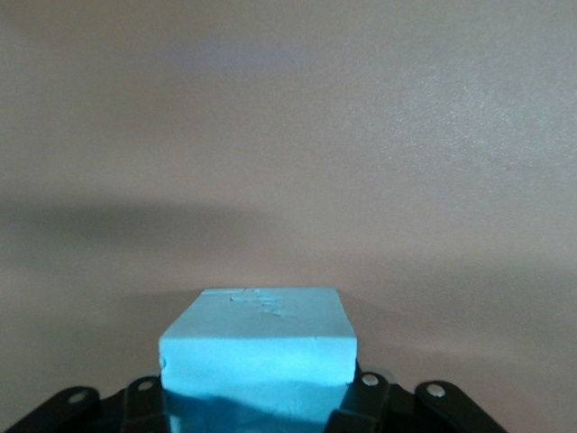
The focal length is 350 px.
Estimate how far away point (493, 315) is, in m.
0.163
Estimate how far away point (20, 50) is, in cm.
15.7
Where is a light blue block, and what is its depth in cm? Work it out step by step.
Position in the image: (265, 352)
Edge pixels: (160, 363), (356, 350)
Size in the image = sqrt((356 - 160)^2 + (363 - 350)^2) = 196 px
True size ≈ 6.0 cm
Depth = focal length * true size / size in the image = 350 * 6.0 / 196 = 10.7 cm
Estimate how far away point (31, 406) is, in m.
0.180
